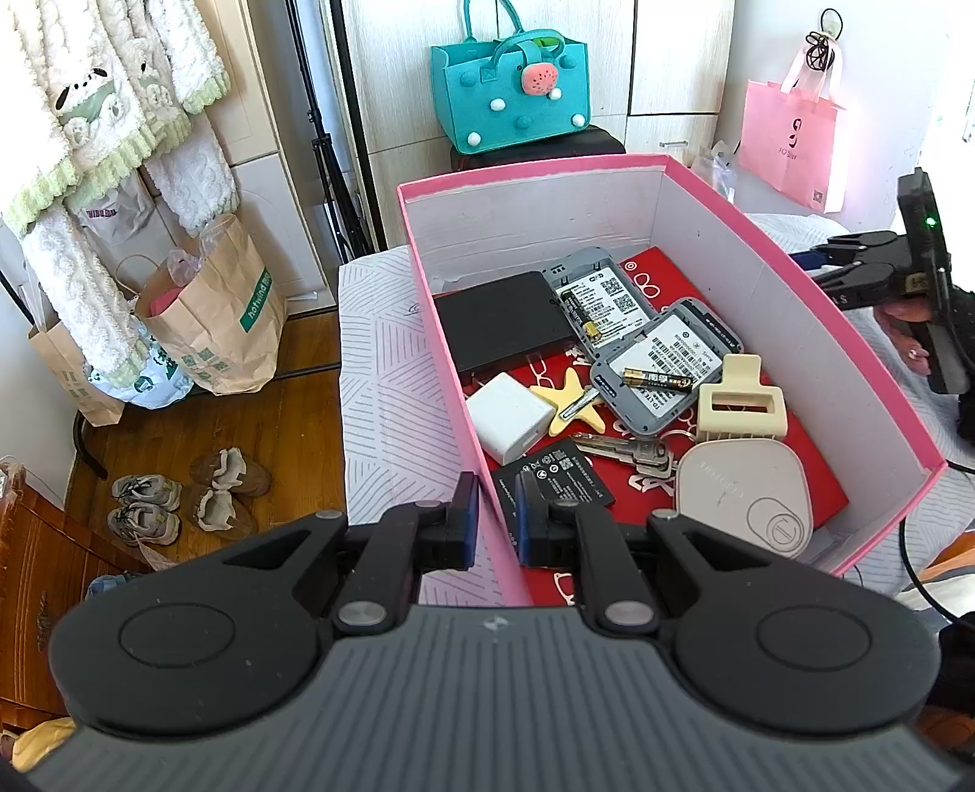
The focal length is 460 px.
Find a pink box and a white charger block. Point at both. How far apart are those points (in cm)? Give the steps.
Pink box: at (475, 226), depth ≈ 30.4 cm
White charger block: at (509, 419), depth ≈ 24.9 cm
Difference in the image plane ≈ 12.9 cm
Depth difference = 30.4 - 24.9 = 5.5 cm
Distance = √(difference in the image plane² + depth difference²) = √(12.9² + 5.5²) = 14.0 cm
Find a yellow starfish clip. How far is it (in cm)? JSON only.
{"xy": [563, 397], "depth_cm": 26.7}
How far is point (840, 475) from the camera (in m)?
0.20
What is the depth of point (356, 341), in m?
0.33
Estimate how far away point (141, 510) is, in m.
0.83
